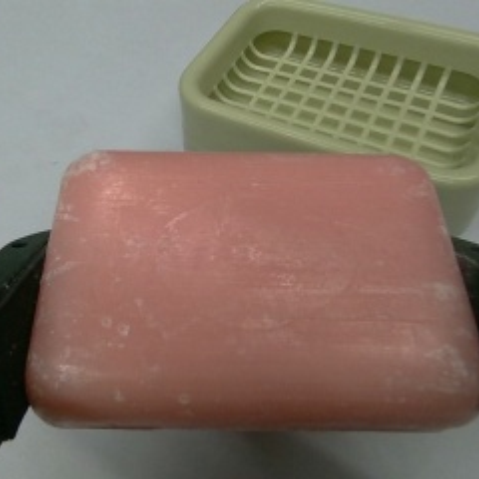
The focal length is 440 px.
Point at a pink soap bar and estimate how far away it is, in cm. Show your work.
Position in the image: (254, 304)
Endpoints: (43, 288), (466, 293)
Span in the image = sqrt((466 - 43)**2 + (293 - 288)**2) = 423 px
Physical span ~ 7.2 cm
Depth = focal length * physical span / span in the image = 440 * 7.2 / 423 = 7.5 cm
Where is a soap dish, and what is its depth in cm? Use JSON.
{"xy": [316, 76], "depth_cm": 19.4}
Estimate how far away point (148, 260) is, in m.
0.08
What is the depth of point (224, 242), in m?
0.08
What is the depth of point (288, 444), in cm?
13.0
